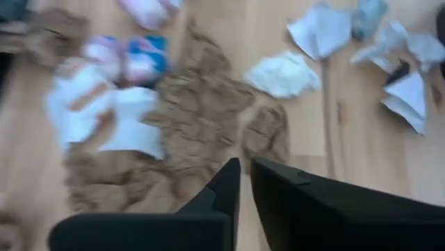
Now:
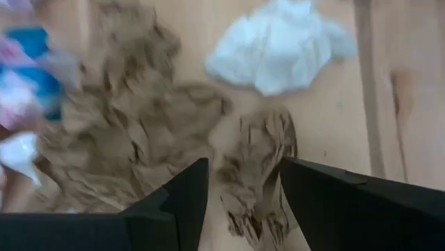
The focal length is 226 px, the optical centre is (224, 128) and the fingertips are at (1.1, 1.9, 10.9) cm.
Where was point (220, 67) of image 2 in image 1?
[252, 79]
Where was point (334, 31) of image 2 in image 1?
[312, 73]
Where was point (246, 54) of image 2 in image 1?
[269, 73]
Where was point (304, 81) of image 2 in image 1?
[295, 92]
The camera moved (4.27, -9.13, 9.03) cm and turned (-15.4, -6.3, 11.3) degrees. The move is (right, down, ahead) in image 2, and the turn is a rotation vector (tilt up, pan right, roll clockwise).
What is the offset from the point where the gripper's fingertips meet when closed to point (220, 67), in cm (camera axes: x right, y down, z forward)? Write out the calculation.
In image 1: (252, 79)
Lens distortion: small
With the camera's turn undone = (252, 79) rotated by (15.4, 6.3, -11.3) degrees = (264, 0)
Shift in y = 0 - 67 = -67 px
Pixels from centre = 0 - 128 = -128 px
Depth = (focal length * move down - pixels from centre * move ahead) / shift = (226 * (-9.13) - (-128) * 9.03) / (-67) = (-2063.38 - (-1155.84)) / (-67) = -907.54 / (-67) = 13.5 cm
Right of the camera = (x - centre x) * depth / focal length = (220 - 224) * 13.5 / 226 = -0.2 cm
Down from the camera = (y - centre y) * depth / focal length = (67 - 128) * 13.5 / 226 = -3.6 cm
From the fingertips = (right, down, depth) - fingertips = (-0.2, -3.6, 13.5) - (1.1, 1.9, 10.9) = (-1.3, -5.5, 2.6) cm
Would closing now pinch that exact spot? no
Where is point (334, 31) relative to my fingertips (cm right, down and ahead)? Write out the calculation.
In image 1: (312, 73)
Lens distortion: small
With the camera's turn undone = (312, 73) rotated by (15.4, 6.3, -11.3) degrees = (334, -25)
Shift in y = -25 - 31 = -56 px
Pixels from centre = -25 - 128 = -153 px
Depth = (focal length * move down - pixels from centre * move ahead) / shift = (226 * (-9.13) - (-153) * 9.03) / (-56) = (-2063.38 - (-1381.59)) / (-56) = -681.79 / (-56) = 12.2 cm
Right of the camera ~ 6.0 cm
Down from the camera ~ -5.3 cm
From the fingertips = (right, down, depth) - fingertips = (6.0, -5.3, 12.2) - (1.1, 1.9, 10.9) = (4.9, -7.2, 1.3) cm
Would closing now pinch that exact spot? no
